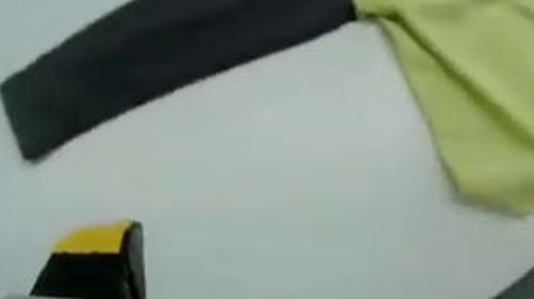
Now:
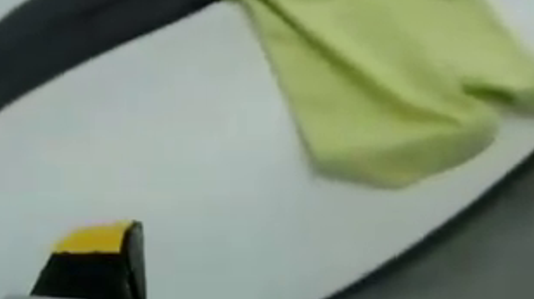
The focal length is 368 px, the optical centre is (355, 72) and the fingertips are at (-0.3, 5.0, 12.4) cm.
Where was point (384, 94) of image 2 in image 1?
[515, 126]
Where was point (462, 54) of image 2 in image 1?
out of view
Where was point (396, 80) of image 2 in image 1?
[525, 113]
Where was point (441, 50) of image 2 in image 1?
out of view
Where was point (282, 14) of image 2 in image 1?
[420, 40]
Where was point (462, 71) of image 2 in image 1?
out of view
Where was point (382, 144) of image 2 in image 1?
[514, 175]
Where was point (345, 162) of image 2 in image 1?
[485, 192]
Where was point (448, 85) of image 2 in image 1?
out of view
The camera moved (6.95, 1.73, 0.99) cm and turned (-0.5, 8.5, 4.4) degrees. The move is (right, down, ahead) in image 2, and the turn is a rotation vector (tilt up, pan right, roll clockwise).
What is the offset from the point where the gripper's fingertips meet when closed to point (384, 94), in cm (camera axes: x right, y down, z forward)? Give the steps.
Match in image 1: (515, 126)
Lens distortion: too large to triangulate
Depth by eye ≈ 28.9 cm
Right of the camera = (x - centre x) × depth / focal length = (384 - 355) × 28.9 / 368 = 2.3 cm
Down from the camera = (y - centre y) × depth / focal length = (94 - 72) × 28.9 / 368 = 1.7 cm
Offset = (right, down, depth) - fingertips = (2.3, 1.7, 28.9) - (-0.3, 5.0, 12.4) = (2.6, -3.3, 16.5) cm
Between the fingers? no
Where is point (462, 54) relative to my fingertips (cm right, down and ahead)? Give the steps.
Match in image 1: out of view, so can't triangulate
Depth by eye ≈ 34.6 cm
Right of the camera ≈ 10.4 cm
Down from the camera ≈ -1.8 cm
Offset = (right, down, depth) - fingertips = (10.4, -1.8, 34.6) - (-0.3, 5.0, 12.4) = (10.7, -6.8, 22.2) cm
Between the fingers? no
